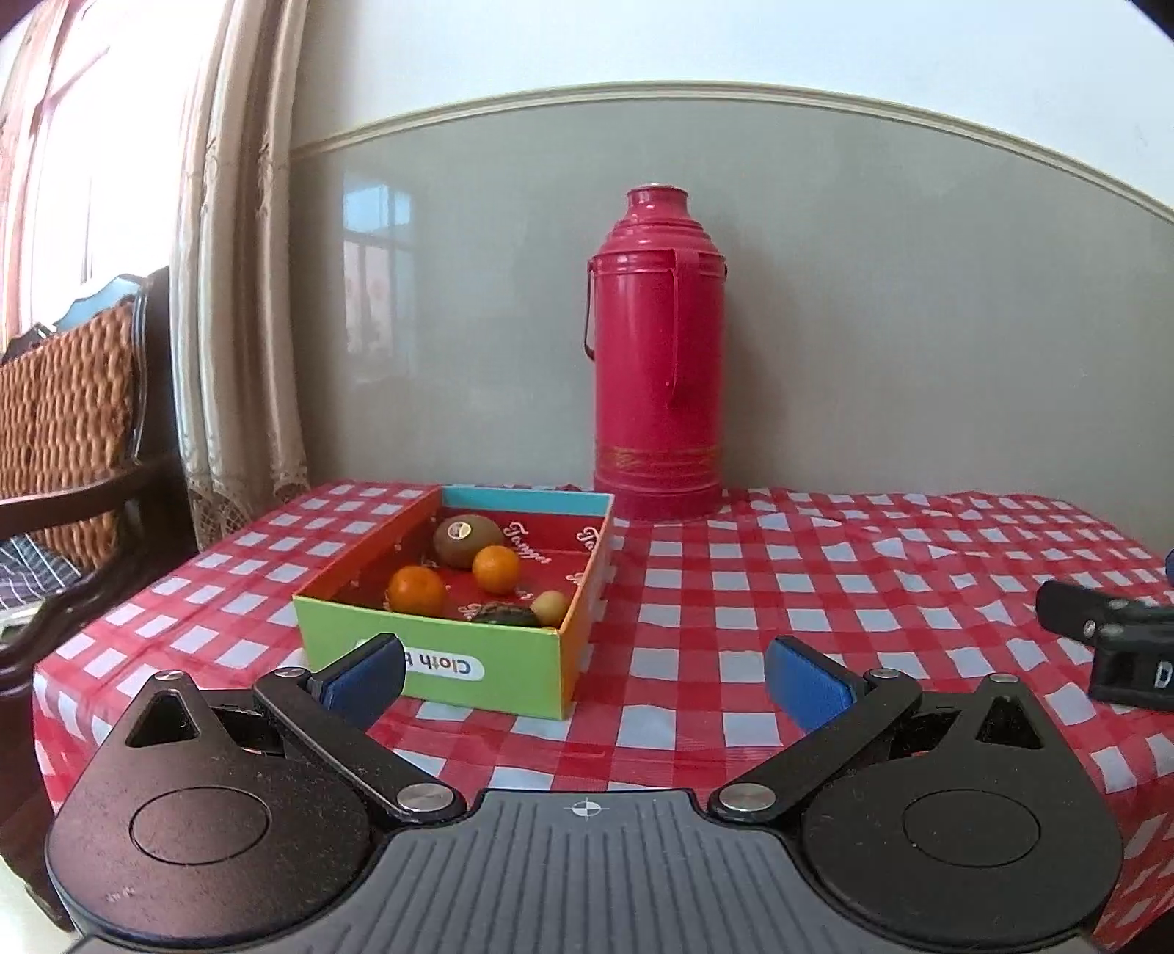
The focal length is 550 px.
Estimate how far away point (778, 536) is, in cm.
54.1
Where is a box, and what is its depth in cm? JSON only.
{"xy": [519, 671], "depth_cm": 27.8}
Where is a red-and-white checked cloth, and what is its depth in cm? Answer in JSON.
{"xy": [915, 584], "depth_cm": 41.7}
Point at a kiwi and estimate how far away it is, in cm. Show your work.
Pixel: (467, 534)
Opposite edges: (437, 558), (490, 519)
Span in the image = √((490 − 437)² + (558 − 519)²) = 66 px
Real span ≈ 5.7 cm
Depth = focal length × real span / span in the image = 550 × 5.7 / 66 = 47.5 cm
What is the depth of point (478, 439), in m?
0.77
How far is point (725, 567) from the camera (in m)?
0.48
